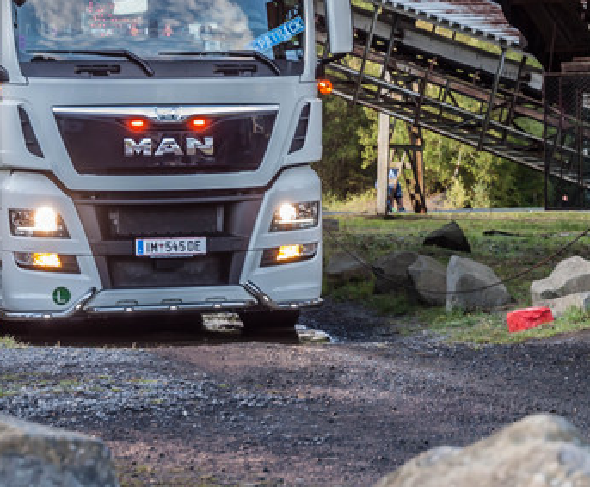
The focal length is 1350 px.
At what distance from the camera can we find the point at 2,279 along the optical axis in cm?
1018

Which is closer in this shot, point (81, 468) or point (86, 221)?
point (81, 468)

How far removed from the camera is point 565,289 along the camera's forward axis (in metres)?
11.8

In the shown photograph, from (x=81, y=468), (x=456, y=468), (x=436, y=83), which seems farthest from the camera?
(x=436, y=83)

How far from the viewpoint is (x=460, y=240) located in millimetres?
17563

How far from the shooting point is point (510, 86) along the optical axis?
2241cm

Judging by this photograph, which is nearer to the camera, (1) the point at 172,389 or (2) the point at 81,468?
(2) the point at 81,468

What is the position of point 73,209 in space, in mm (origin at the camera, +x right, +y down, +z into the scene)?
(-1626, -255, 10031)

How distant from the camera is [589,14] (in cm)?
1636

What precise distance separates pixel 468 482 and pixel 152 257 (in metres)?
7.94

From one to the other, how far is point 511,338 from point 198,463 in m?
5.13

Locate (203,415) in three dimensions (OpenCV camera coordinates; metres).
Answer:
(-0.44, 0.84, 6.70)

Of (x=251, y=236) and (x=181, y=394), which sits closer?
(x=181, y=394)

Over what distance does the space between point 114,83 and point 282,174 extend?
4.86 feet

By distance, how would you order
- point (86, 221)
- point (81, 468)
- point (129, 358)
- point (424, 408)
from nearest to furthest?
point (81, 468), point (424, 408), point (129, 358), point (86, 221)

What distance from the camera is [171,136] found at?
33.0 ft

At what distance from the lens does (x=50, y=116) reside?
989 centimetres

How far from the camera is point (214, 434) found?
245 inches

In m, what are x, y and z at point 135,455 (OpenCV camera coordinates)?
(-0.66, 0.88, 5.71)

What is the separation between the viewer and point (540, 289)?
1200cm

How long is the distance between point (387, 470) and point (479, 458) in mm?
2832

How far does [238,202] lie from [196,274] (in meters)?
0.63

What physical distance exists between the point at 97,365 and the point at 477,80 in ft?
51.8
